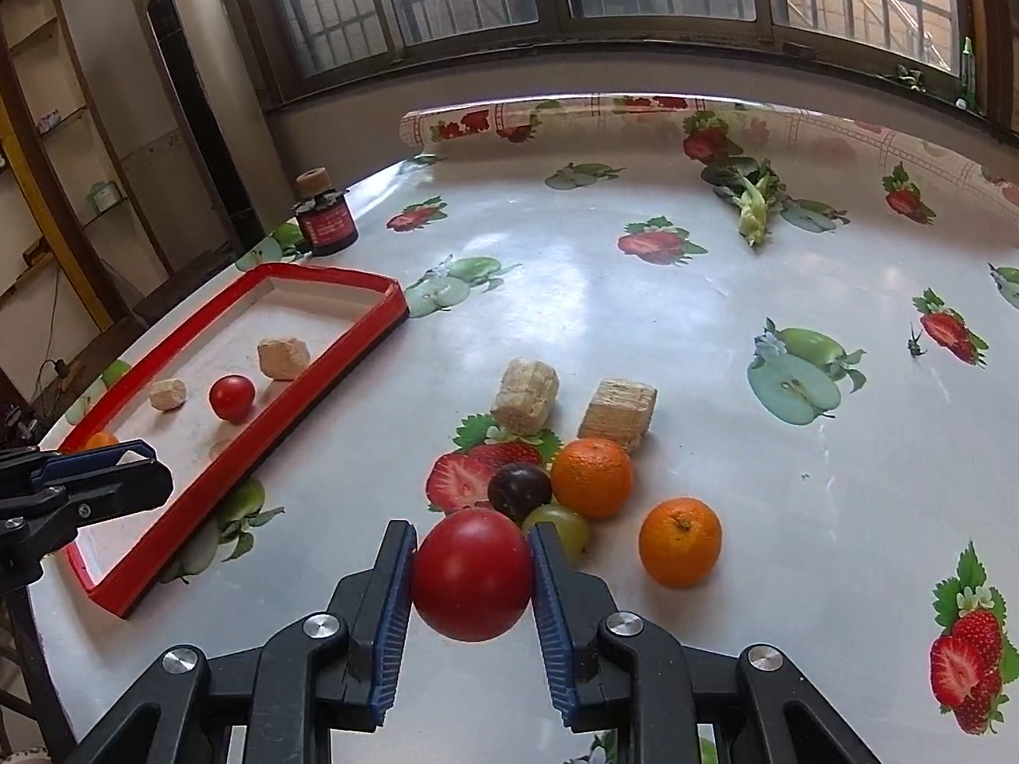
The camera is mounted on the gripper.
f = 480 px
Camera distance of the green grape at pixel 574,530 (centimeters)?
Maybe 18.5 cm.

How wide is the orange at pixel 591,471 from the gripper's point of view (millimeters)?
Roughly 34 mm.

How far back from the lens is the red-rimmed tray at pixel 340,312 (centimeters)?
Estimated at 38.1 cm.

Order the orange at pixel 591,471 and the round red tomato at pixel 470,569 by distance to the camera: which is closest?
Should be the round red tomato.

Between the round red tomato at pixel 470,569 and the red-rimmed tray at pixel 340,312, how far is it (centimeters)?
They're about 32.0 cm apart.

